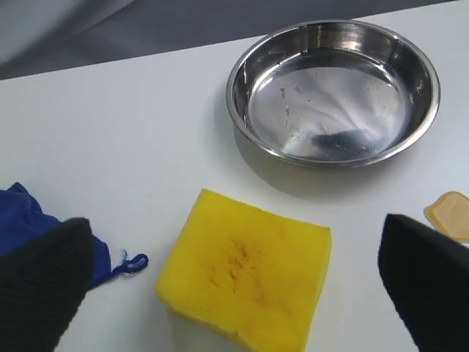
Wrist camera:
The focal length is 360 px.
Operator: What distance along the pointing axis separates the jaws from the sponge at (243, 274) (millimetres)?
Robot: 134mm.
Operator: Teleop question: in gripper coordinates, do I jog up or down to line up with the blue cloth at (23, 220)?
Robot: Down.
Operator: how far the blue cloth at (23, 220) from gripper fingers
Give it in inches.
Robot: 13.7in.
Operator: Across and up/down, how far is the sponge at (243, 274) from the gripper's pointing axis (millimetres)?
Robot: Right by 6mm, then down by 113mm.
